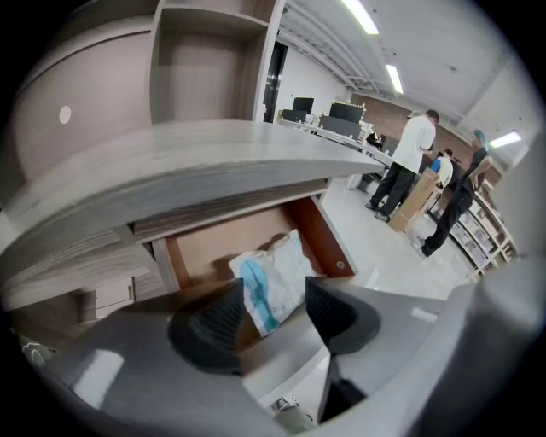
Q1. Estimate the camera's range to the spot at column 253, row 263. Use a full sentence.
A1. The spot at column 253, row 263 lies at roughly 0.129 m from the camera.

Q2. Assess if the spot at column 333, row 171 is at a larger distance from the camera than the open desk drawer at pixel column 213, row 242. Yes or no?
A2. no

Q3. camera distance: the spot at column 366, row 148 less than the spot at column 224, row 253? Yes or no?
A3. no

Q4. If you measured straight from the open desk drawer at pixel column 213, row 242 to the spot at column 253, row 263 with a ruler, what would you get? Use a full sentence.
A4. The distance separating the open desk drawer at pixel column 213, row 242 and the spot at column 253, row 263 is roughly 0.059 m.

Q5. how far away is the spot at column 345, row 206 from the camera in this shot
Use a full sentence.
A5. The spot at column 345, row 206 appears at a camera distance of 1.525 m.

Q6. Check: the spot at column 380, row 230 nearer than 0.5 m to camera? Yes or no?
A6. no

